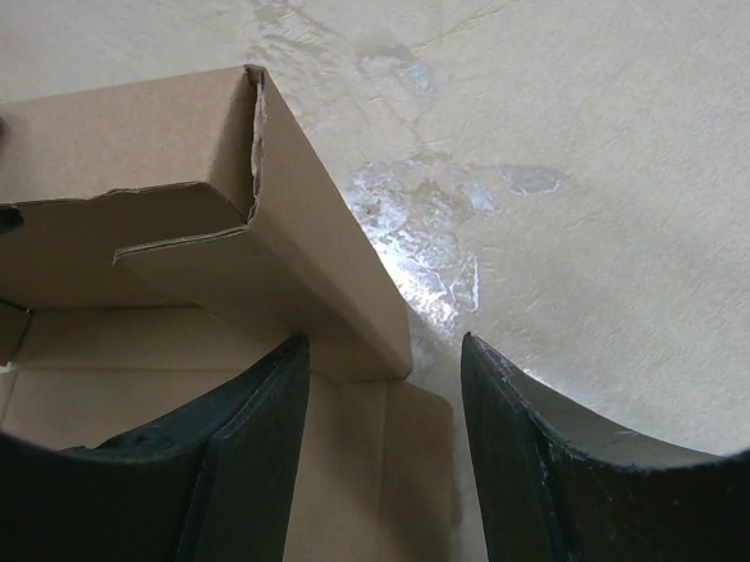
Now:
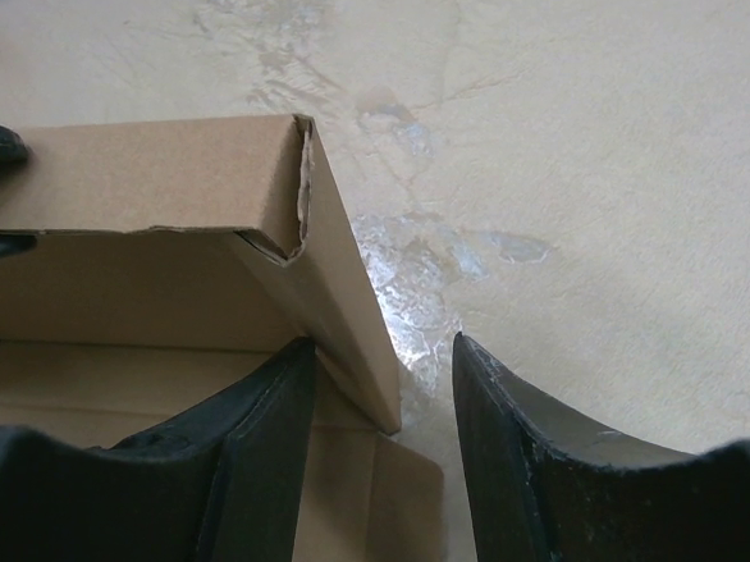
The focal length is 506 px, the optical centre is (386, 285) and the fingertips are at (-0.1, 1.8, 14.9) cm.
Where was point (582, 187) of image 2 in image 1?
[594, 109]
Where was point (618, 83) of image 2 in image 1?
out of view
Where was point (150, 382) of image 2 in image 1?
[179, 343]
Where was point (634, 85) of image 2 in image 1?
out of view
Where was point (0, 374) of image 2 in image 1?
[39, 341]
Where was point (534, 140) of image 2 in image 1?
[541, 65]
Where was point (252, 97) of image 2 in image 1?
[251, 55]
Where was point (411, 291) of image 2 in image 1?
[424, 233]
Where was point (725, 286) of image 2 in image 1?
out of view
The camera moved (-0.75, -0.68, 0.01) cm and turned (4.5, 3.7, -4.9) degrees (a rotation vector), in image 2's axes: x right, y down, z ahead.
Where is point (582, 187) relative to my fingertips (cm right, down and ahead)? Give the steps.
Match in image 1: (594, 109)
Lens distortion: small
Corrected for the turn = (594, 109) rotated by (-4.5, -3.7, 4.9) degrees = (565, 172)
Parallax in x = 565 - 582 = -17 px
Pixels from centre = 565 - 386 = 179 px
Depth = (focal length * move right - pixels from centre * move ahead) / parallax = (506 * (-0.75) - 179 * 0.01) / (-17) = (-379.5 - 1.79) / (-17) = -381.29 / (-17) = 22.4 cm
Right of the camera = (x - centre x) * depth / focal length = (582 - 386) * 22.4 / 506 = 8.7 cm
Down from the camera = (y - centre y) * depth / focal length = (187 - 285) * 22.4 / 506 = -4.3 cm
Offset = (right, down, depth) - fingertips = (8.7, -4.3, 22.4) - (-0.1, 1.8, 14.9) = (8.8, -6.1, 7.5) cm
Between the fingers? no
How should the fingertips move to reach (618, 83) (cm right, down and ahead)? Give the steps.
Match in image 1: out of view, so can't triangulate
Estimated depth ~ 24.4 cm
Right of the camera ~ 11.4 cm
Down from the camera ~ -9.9 cm
Offset = (right, down, depth) - fingertips = (11.4, -9.9, 24.4) - (-0.1, 1.8, 14.9) = (11.5, -11.7, 9.5) cm
Between the fingers? no
